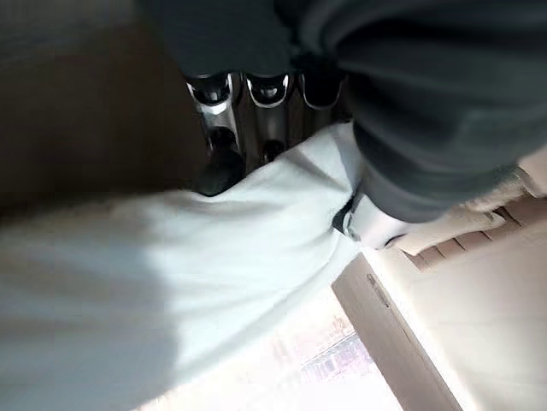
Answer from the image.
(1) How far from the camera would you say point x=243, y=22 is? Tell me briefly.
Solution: The depth is 71 millimetres.
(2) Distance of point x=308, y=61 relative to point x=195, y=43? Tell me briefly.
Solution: Best guess: 33 millimetres.
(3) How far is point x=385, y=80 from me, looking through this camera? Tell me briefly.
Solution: Its depth is about 67 millimetres.
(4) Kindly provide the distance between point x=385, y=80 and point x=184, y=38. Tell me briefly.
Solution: Straight line: 57 millimetres.
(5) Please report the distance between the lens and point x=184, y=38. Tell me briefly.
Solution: It's roughly 76 millimetres from the lens.
